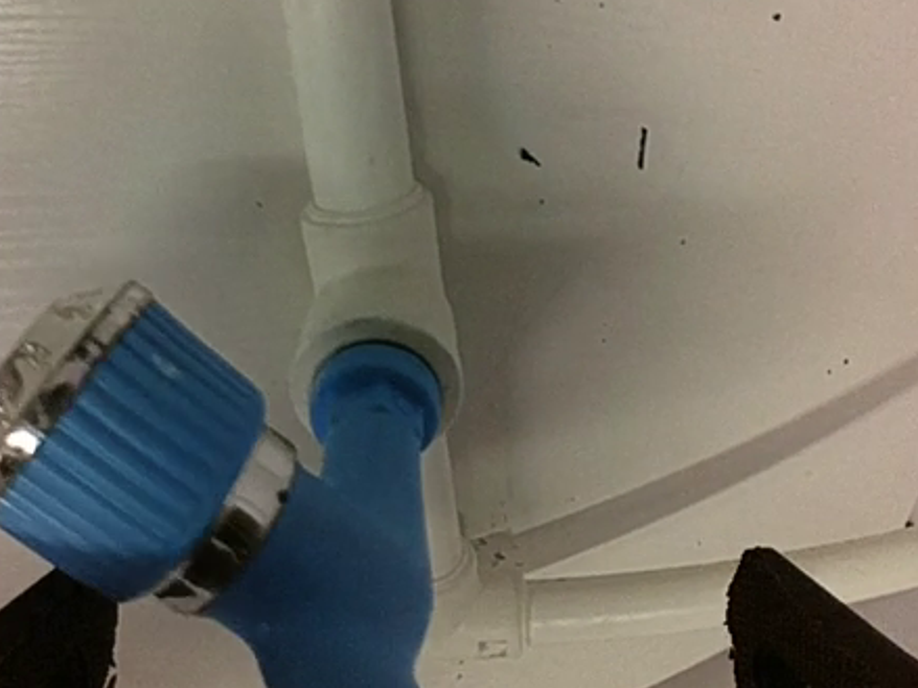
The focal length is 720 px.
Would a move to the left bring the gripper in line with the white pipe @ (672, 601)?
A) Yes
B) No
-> B
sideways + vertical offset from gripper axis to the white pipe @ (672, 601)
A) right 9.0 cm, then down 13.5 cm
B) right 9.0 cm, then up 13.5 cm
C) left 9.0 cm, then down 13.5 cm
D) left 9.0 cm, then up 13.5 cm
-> A
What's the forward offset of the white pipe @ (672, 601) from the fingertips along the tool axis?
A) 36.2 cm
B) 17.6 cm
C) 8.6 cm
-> C
